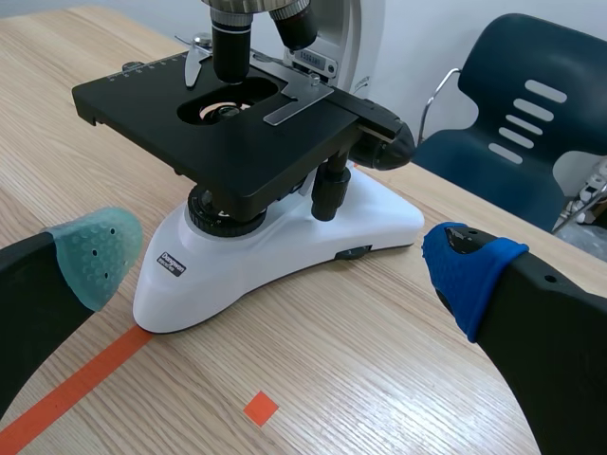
Estimate the distance that separates pixel (121, 316) and the stage knob @ (327, 194). No need to be exact. Use a full sentence.
Taking depth into account, pixel (121, 316) and the stage knob @ (327, 194) are 202 mm apart.
Estimate the distance that separates pixel (226, 182) and pixel (488, 386). No need to be exact. Use a full sentence.
Taking depth into account, pixel (226, 182) and pixel (488, 386) are 291 mm apart.
Estimate the distance that separates pixel (117, 204) and pixel (438, 169). No need to be exact. Use a full sentence.
Taking depth into account, pixel (117, 204) and pixel (438, 169) are 952 mm apart.
Estimate the distance that separates pixel (421, 299) and pixel (447, 92). No need to be exact. Use a full sentence.
Taking depth into account, pixel (421, 299) and pixel (447, 92) are 934 mm apart.
